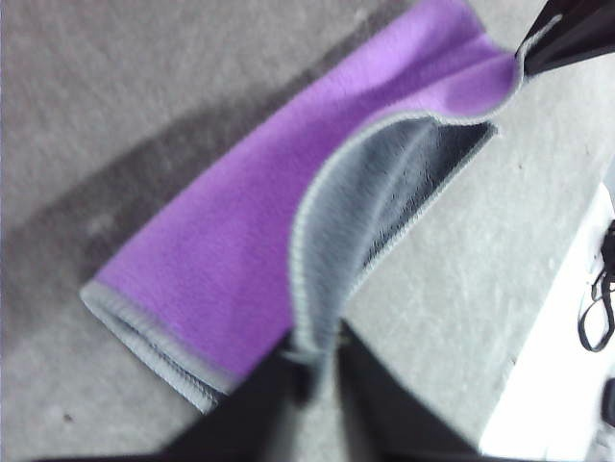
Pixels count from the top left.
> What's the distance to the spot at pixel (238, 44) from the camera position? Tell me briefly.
19.6cm.
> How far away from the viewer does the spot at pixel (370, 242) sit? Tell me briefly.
25.0cm, roughly.
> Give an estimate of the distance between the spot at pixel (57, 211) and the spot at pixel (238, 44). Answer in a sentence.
It's about 10.3cm.
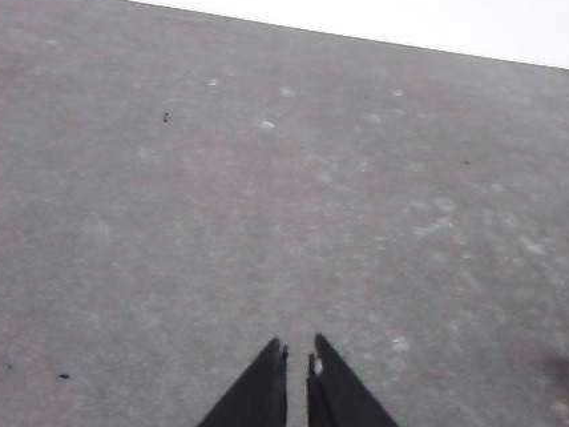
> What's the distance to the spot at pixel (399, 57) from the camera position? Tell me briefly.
68.4cm.
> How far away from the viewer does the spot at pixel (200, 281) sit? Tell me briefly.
31.3cm, roughly.
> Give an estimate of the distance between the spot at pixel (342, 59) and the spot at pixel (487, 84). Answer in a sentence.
It's about 16.1cm.
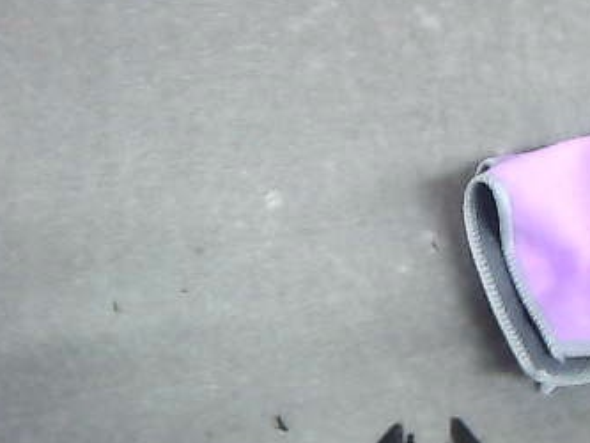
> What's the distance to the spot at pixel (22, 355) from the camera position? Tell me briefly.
35.2cm.
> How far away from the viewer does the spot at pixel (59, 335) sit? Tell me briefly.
35.7cm, roughly.
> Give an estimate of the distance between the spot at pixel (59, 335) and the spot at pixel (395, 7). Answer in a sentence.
It's about 25.0cm.
